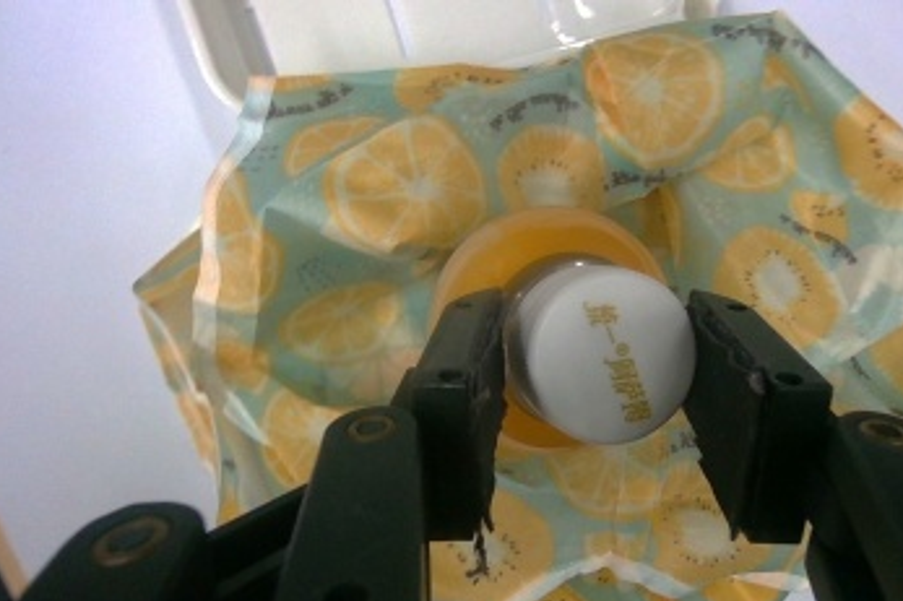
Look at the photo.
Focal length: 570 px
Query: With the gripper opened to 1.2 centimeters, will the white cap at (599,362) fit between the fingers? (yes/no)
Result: no
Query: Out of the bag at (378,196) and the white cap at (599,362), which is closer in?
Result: the white cap
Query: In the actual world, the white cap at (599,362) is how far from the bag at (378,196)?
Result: 3.8 inches
